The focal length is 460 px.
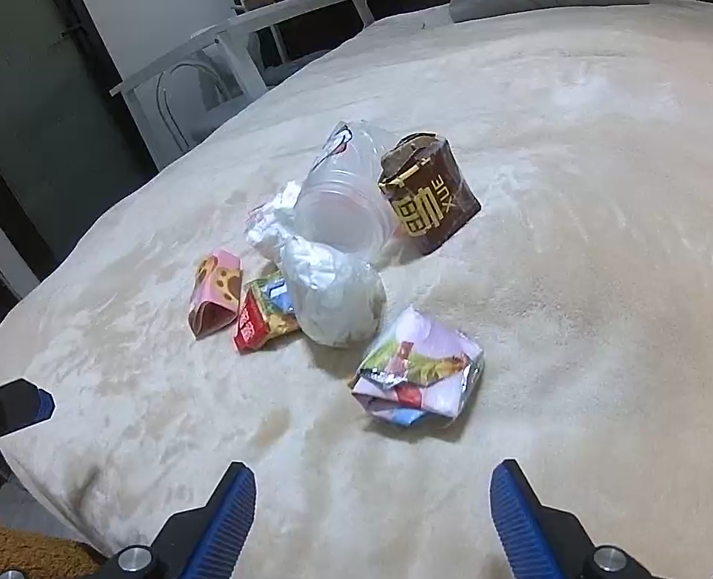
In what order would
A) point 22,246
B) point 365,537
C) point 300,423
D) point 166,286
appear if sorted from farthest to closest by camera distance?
point 22,246, point 166,286, point 300,423, point 365,537

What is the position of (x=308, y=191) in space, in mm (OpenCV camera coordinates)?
(-29, -59, 267)

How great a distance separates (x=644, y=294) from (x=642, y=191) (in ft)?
0.331

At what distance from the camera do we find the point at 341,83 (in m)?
0.755

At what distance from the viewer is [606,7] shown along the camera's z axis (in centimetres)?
94.5

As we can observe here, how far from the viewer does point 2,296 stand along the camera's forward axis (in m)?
0.988

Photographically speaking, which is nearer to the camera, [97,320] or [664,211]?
[664,211]

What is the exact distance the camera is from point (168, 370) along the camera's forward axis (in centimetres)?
29.4

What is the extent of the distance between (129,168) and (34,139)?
1.359ft

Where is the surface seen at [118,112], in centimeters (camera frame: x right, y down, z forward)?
(-88.3, -69.5, 145.1)

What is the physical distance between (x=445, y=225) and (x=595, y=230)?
88mm

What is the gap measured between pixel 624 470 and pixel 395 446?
3.92 inches

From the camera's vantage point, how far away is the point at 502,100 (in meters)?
0.425

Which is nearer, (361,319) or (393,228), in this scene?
(361,319)

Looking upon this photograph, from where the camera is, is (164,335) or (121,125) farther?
(121,125)

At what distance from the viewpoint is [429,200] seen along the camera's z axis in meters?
0.252

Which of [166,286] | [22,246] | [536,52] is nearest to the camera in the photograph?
[166,286]

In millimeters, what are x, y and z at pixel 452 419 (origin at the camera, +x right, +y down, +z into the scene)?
(40, 54, 182)

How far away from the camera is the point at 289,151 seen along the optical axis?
1.667 feet

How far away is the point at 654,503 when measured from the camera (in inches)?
5.00

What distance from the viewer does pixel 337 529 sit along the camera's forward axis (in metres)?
0.172

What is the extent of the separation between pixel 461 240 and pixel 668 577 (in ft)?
0.660

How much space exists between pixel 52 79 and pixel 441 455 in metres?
1.724
